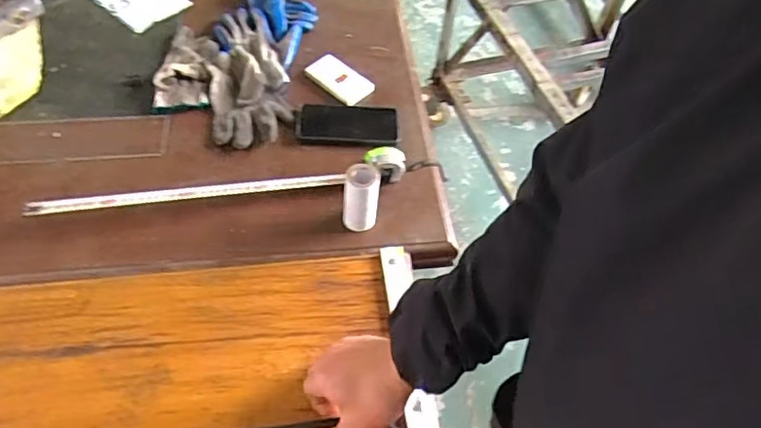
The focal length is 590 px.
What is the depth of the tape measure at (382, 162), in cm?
83.4
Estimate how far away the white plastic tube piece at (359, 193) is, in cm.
77.3
